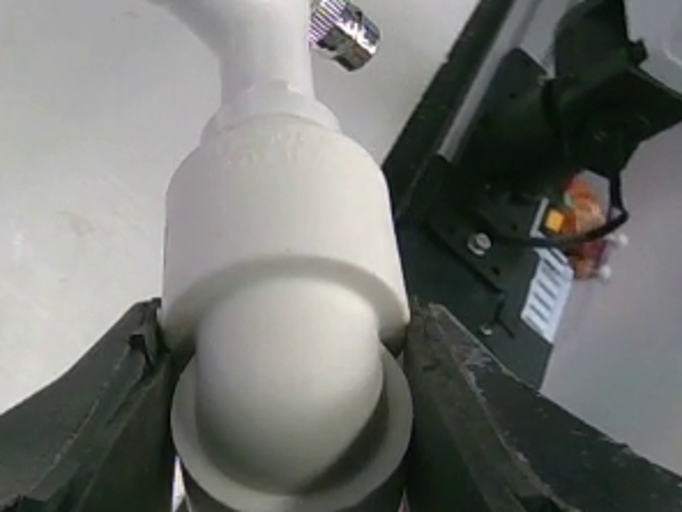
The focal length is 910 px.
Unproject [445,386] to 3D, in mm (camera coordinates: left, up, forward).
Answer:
(-12, -15, 106)

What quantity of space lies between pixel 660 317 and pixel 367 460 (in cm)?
59.9

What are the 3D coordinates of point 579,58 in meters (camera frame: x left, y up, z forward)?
(-0.136, 0.113, 0.518)

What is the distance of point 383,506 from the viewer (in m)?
0.12

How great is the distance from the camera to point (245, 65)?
174 millimetres

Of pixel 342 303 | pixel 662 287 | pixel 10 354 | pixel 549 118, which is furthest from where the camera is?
pixel 662 287

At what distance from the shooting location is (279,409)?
11.8cm

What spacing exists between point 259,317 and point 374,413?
0.067ft

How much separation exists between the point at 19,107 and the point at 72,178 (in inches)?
1.71

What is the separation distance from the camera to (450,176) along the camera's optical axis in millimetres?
581

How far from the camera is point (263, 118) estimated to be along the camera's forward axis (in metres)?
0.15

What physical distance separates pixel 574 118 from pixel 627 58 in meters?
0.05

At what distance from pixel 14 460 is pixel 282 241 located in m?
0.06

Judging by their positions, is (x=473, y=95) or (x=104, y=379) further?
(x=473, y=95)

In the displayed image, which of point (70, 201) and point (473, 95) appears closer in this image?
point (70, 201)

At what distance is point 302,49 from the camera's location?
184mm

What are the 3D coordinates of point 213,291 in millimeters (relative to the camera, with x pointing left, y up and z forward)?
(18, -5, 129)

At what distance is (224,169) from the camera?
0.14 meters

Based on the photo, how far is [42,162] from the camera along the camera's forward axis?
0.43 m

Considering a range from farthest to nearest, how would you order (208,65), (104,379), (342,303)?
(208,65), (342,303), (104,379)

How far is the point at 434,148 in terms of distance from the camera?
58.8cm

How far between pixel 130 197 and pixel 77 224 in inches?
1.32

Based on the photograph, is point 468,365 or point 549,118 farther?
point 549,118
